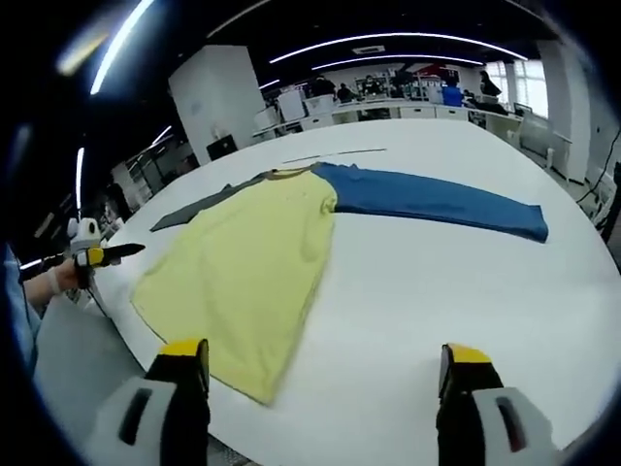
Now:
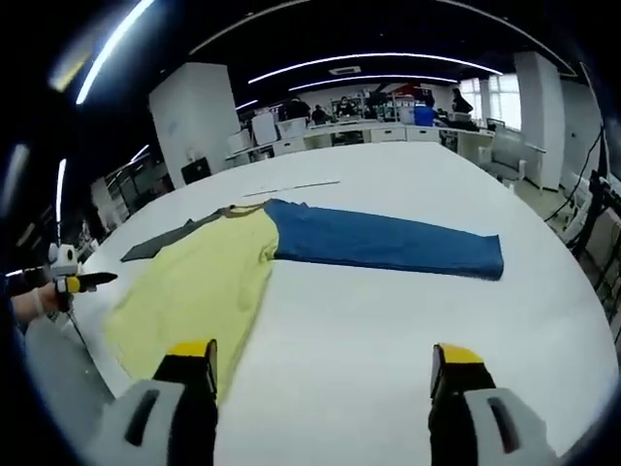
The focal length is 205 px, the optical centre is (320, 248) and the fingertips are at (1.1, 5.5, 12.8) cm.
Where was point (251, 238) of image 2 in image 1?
[303, 197]
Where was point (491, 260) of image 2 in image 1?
[536, 225]
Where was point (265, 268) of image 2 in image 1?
[328, 220]
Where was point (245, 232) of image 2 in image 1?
[295, 192]
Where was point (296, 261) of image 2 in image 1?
[359, 214]
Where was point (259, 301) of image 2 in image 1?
[327, 250]
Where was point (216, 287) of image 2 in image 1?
[272, 241]
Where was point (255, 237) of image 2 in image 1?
[307, 196]
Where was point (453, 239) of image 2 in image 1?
[501, 203]
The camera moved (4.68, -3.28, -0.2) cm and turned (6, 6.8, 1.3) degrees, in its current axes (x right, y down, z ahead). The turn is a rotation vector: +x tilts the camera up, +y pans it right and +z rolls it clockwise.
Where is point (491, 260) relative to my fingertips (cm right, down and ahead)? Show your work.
In image 1: (536, 225)
Lens distortion: too large to triangulate
Depth by eye ≈ 18.2 cm
Right of the camera ≈ 20.4 cm
Down from the camera ≈ 1.5 cm
Offset = (right, down, depth) − fingertips = (20.4, 1.5, 18.2) − (1.1, 5.5, 12.8) = (19.3, -4.0, 5.4) cm
Would the fingertips close on that exact spot? no
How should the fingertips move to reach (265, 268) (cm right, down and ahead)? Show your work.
In image 1: (328, 220)
Lens distortion: small
With the camera's turn undone = (328, 220) rotated by (-6, -6.8, -1.3) degrees = (303, 242)
Parallax in x = 303 − 265 = 38 px
Pixels from centre = 303 − 320 = -17 px
Depth = (focal length × move right − pixels from centre × move ahead) ÷ parallax = (205 × 4.68 − (-17) × (-0.2)) ÷ 38 = (959.4 − 3.4) ÷ 38 = 956 ÷ 38 = 25.2 cm
Right of the camera ≈ -7.0 cm
Down from the camera ≈ 2.5 cm
Offset = (right, down, depth) − fingertips = (-7.0, 2.5, 25.2) − (1.1, 5.5, 12.8) = (-8.1, -3.0, 12.4) cm
Would the fingertips close on that exact spot? no
